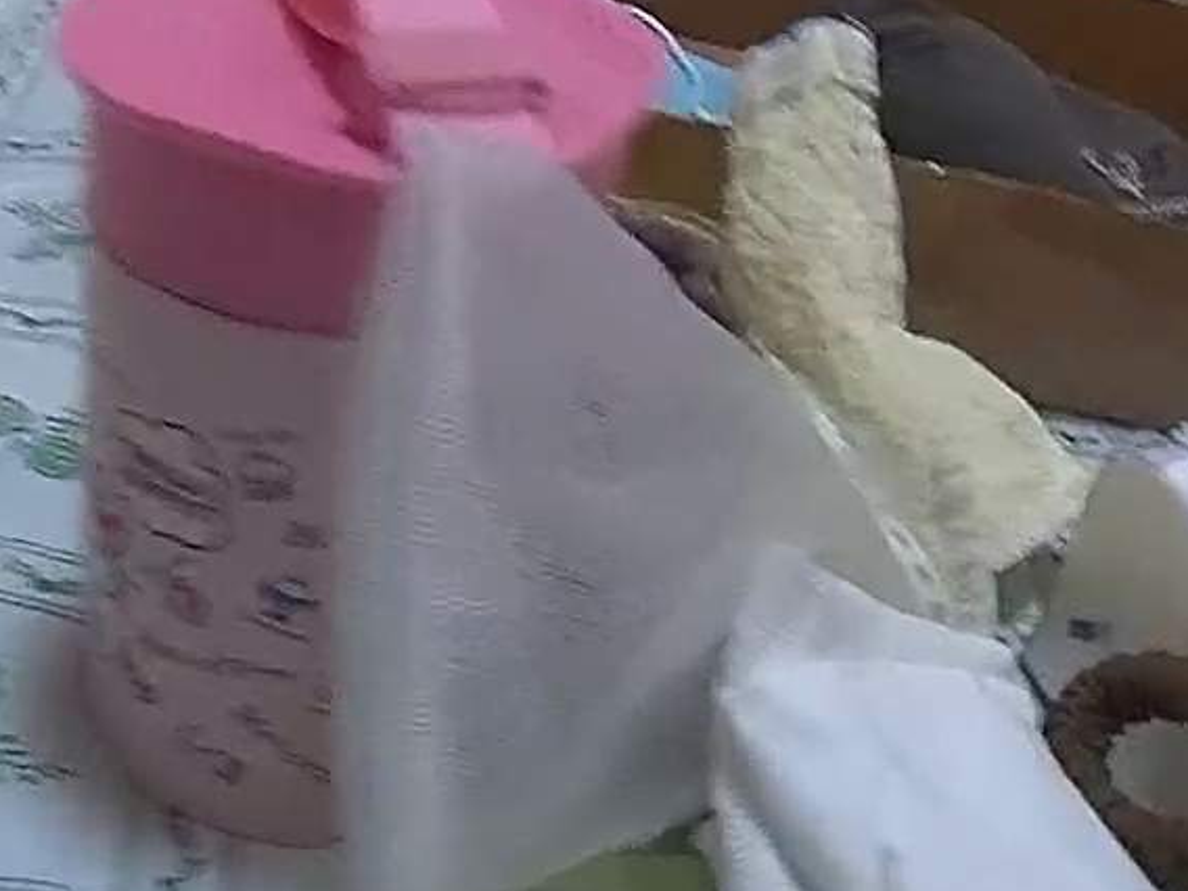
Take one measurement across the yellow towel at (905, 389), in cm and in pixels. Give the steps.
Actual span ≈ 12.2 cm
Endpoints: (740, 71), (1002, 576)
Span in the image = √((1002 - 740)² + (576 - 71)²) = 569 px
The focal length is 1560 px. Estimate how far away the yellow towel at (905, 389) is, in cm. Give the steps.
Distance from the camera = focal length · actual span / span in the image = 1560 · 12.2 / 569 = 33.4 cm
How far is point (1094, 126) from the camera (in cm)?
49.4
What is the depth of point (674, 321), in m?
0.213
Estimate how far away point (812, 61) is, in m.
0.318
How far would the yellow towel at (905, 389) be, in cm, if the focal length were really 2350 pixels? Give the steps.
Distance from the camera = focal length · actual span / span in the image = 2350 · 12.2 / 569 = 50.4 cm
